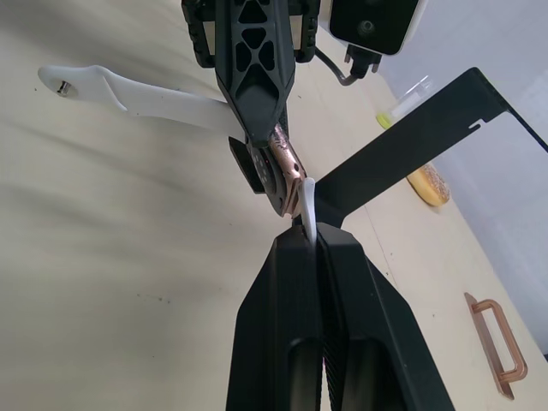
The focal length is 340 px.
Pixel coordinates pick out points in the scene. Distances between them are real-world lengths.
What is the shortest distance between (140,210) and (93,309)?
0.203 feet

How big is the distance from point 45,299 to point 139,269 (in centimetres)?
4.3

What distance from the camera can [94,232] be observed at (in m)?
0.171

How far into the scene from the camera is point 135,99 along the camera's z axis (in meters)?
0.117

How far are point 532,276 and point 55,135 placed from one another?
87.6cm

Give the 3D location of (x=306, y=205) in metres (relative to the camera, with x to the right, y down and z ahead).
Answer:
(0.009, 0.000, 0.088)

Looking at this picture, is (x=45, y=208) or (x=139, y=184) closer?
(x=45, y=208)

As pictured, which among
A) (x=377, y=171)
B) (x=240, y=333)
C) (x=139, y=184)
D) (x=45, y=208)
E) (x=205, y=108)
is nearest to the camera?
(x=240, y=333)

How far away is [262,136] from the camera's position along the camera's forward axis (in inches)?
4.01

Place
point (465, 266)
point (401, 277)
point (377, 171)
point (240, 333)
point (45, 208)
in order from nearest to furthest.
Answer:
point (240, 333) → point (45, 208) → point (377, 171) → point (401, 277) → point (465, 266)

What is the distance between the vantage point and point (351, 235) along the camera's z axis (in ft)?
0.267

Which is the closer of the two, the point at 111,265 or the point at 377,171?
the point at 111,265

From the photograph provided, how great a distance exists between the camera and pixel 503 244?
2.519 feet

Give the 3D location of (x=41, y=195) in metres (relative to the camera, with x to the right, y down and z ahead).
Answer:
(-0.112, -0.005, 0.164)

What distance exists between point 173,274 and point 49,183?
7.8 cm

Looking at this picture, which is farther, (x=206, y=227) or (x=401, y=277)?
(x=401, y=277)

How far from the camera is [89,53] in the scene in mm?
239

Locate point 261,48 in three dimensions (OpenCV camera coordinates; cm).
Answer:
(-0.3, -4.9, 10.6)

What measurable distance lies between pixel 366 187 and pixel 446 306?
0.220 m

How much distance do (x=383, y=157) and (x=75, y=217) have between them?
0.730 feet

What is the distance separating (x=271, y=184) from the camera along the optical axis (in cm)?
11.1

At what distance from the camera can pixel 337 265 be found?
70mm

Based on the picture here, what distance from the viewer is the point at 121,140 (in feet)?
0.702
